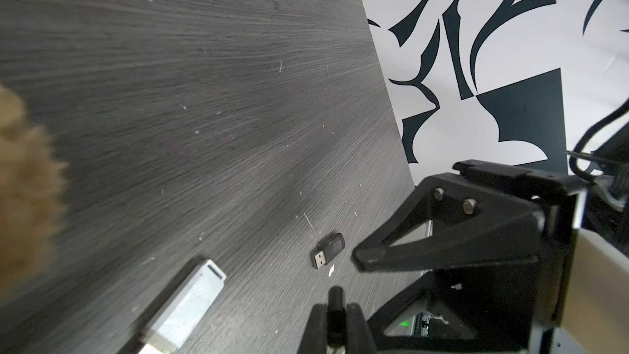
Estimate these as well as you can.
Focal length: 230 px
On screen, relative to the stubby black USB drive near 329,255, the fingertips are lower.
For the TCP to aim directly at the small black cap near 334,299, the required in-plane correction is 0.0 inches to the right and 0.5 inches up.
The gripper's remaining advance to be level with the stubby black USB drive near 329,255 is 4.5 inches.
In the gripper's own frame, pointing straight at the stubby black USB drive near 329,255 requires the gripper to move down.
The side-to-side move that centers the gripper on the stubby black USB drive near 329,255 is 0.1 inches to the left.
